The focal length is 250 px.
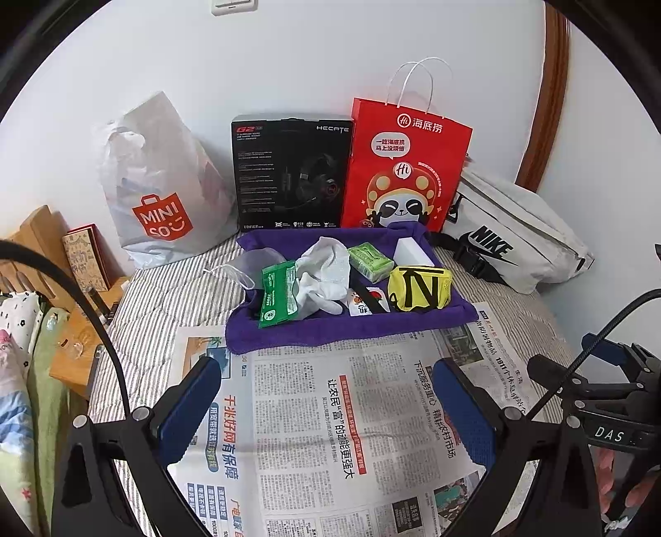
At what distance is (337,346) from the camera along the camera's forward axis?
344 mm

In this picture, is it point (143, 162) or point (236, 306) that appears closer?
point (143, 162)

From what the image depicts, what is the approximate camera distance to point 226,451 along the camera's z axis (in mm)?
229

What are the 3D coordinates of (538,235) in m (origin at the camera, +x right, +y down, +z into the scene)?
(0.428, -0.105, 0.372)

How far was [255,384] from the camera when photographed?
295 millimetres

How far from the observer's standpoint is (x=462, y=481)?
20.4 centimetres

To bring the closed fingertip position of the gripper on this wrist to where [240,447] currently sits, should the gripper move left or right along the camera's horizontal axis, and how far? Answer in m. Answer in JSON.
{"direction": "left", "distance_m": 0.098}

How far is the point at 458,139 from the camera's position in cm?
37.9

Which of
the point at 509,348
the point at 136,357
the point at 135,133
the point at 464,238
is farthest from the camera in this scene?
the point at 464,238

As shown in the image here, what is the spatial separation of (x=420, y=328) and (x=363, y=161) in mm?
308

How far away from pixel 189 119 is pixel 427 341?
60.5 centimetres

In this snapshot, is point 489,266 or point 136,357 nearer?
point 136,357

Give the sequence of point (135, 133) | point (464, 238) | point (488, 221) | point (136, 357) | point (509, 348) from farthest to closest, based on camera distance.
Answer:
point (464, 238), point (488, 221), point (509, 348), point (136, 357), point (135, 133)

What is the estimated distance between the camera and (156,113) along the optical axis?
20.9 centimetres

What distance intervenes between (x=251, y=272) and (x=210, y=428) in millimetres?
235

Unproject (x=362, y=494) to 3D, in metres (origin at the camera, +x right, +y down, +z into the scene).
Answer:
(0.038, 0.225, 0.205)

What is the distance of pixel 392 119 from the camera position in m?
0.36

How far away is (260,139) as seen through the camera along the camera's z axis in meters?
0.37

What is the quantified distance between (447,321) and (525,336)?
197 mm

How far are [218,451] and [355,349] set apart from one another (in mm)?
225

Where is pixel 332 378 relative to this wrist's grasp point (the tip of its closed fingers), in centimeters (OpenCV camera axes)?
(0.8, 8.3, 18.1)

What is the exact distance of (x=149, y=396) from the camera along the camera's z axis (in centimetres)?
25.8

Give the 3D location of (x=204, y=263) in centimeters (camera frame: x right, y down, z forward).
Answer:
(-23.2, -4.5, 44.1)

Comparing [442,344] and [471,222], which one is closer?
[442,344]

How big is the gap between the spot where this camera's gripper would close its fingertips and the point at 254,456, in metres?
0.20

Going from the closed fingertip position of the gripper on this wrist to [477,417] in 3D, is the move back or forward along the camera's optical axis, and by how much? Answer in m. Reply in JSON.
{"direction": "back", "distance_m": 0.062}

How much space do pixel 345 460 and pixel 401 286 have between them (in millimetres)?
251
